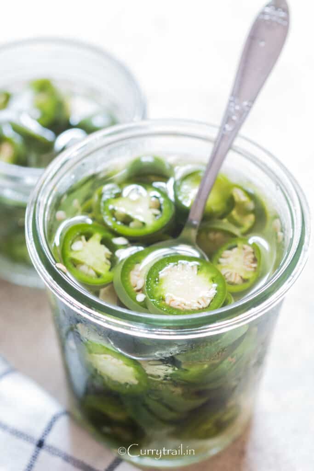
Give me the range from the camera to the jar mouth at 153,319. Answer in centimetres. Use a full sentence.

The photo places the jar mouth at 153,319 at a depth of 31.1 centimeters.

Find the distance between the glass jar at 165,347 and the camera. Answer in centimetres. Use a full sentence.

The glass jar at 165,347 lies at roughly 32.2 centimeters from the camera.

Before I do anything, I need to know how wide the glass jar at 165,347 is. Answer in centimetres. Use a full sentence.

To grasp the glass jar at 165,347, the gripper must open about 7.6 centimeters.

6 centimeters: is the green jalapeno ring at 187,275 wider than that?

No

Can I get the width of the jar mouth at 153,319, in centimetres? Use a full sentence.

From the image, the width of the jar mouth at 153,319 is estimated at 9.1 centimeters.

